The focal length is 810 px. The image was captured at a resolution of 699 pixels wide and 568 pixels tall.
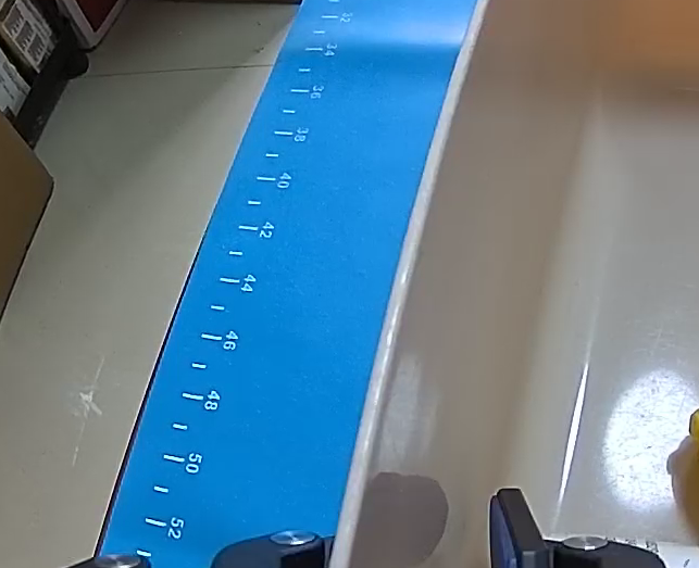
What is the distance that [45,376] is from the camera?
0.791 meters

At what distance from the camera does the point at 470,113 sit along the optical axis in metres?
0.114

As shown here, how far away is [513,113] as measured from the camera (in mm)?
142

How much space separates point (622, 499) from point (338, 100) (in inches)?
6.33

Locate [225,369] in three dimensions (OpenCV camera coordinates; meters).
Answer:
(-0.036, 0.024, 0.231)

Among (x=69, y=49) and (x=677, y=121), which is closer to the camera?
(x=677, y=121)

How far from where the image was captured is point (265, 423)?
22.0 cm

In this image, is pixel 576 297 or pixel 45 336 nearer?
pixel 576 297

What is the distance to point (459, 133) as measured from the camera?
11.0cm

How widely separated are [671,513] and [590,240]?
0.265ft

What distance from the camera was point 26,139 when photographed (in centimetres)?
94.8

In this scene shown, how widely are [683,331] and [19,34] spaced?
911mm

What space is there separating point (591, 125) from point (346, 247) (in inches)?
3.29

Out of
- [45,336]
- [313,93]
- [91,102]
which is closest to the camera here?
[313,93]

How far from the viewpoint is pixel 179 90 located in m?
0.954

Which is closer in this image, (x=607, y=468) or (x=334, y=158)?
(x=607, y=468)

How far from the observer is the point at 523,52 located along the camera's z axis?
0.468ft

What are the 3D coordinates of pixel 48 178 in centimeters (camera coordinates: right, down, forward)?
(-35.5, -12.4, 90.2)

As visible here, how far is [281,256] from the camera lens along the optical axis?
0.246 metres

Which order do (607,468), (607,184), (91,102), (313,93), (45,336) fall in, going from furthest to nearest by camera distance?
1. (91,102)
2. (45,336)
3. (313,93)
4. (607,184)
5. (607,468)

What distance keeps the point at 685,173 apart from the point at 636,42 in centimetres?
4.5

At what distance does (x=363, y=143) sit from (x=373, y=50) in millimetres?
44

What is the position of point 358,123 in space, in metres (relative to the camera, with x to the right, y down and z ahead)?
(0.002, -0.053, 0.266)
